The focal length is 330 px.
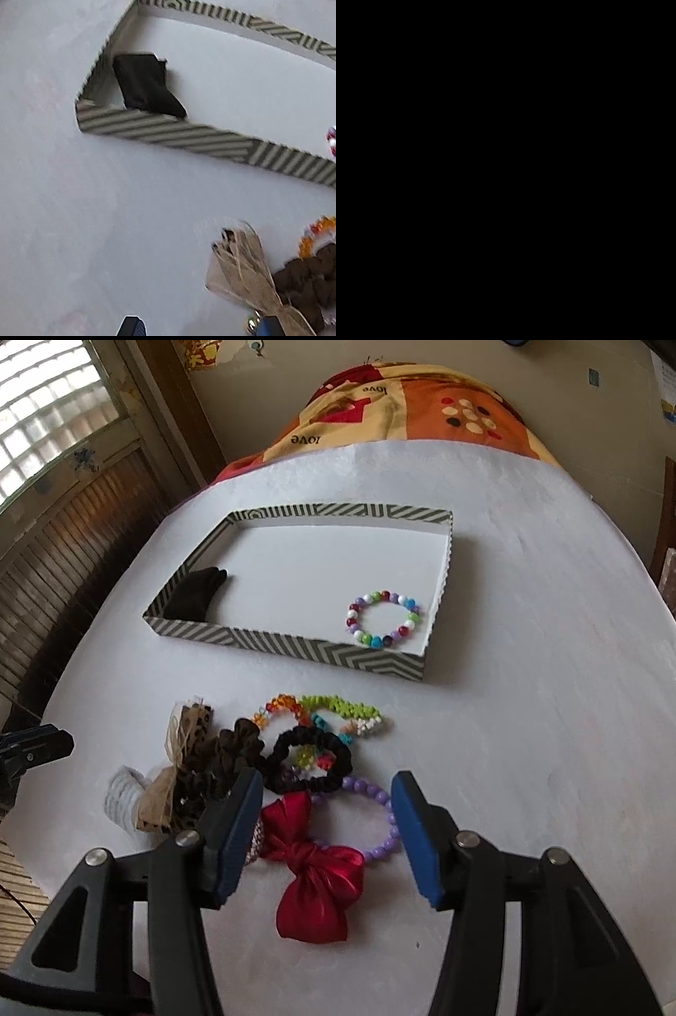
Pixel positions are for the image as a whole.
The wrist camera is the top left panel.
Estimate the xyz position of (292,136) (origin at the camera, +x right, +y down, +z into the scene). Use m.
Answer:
(0.125, -0.036, 0.320)

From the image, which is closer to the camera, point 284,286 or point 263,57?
point 284,286

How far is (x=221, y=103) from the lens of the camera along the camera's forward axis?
32.9cm

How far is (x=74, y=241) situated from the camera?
0.738ft

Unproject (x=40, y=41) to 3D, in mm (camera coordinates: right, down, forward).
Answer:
(-154, -159, 359)

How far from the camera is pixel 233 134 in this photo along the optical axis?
0.841ft

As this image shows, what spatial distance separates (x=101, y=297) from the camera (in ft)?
0.671

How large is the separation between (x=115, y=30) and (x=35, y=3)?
0.178 m

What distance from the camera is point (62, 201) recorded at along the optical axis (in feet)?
0.795

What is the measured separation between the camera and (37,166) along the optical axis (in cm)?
25.8

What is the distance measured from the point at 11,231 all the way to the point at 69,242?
47 millimetres

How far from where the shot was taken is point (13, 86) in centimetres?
30.9

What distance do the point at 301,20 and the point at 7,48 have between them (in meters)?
0.405

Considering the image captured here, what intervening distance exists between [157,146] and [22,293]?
0.160 metres

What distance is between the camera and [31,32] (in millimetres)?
368

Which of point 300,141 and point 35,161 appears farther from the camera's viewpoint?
point 300,141

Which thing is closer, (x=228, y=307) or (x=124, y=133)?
(x=228, y=307)
